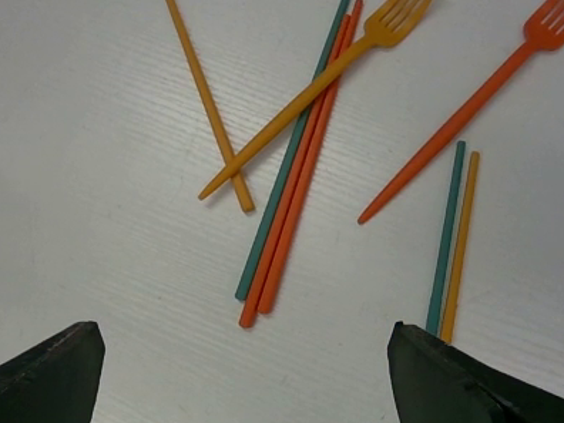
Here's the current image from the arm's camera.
Suppose an object were set at the exact midpoint of the orange fork at pixel [499, 77] and the yellow fork at pixel [361, 50]. Would it show up right of the orange fork at pixel [499, 77] in the image?
Answer:
no
If the yellow fork at pixel [361, 50] is tapped gently on its left side as the camera sees it, so it shifts a bit, are the orange fork at pixel [499, 77] and the yellow fork at pixel [361, 50] further apart or closer together afterwards?
Answer:
closer together
